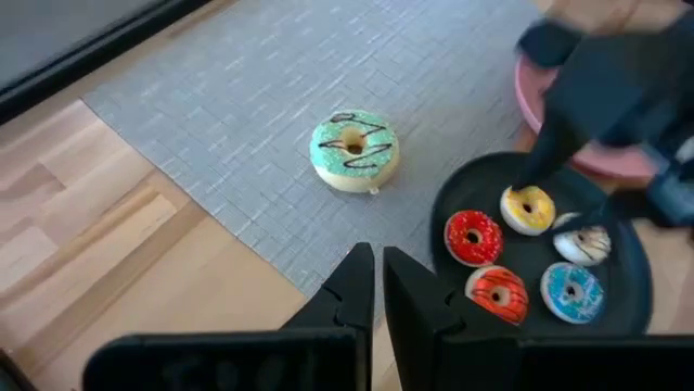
How far away does the green donut at 355,150 sit from the point where this was shot, in cm? Answer in JSON. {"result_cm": 33.3}
What's the camera depth reading for the round black plate at 624,255, in cm? Answer in JSON. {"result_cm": 31.2}
farther from camera: the spot at 371,109 than the spot at 565,259? Answer in JSON. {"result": true}
How far away from the viewer does the spot at 646,275 sit, in cm? Answer in JSON. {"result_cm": 29.7}
Checking: how far is the spot at 409,244 from my camera right now, in cm? Answer in JSON. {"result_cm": 31.8}
Tell me the distance from the viewpoint to the spot at 143,109. Use cm. Answer in JSON. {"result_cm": 35.2}
Can you tell if the spot at 69,235 is more than 50 cm away from the camera? Answer in JSON. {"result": false}
How far is the spot at 528,20 from me, looking through this camera, in cm? Answer in JSON. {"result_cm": 45.4}
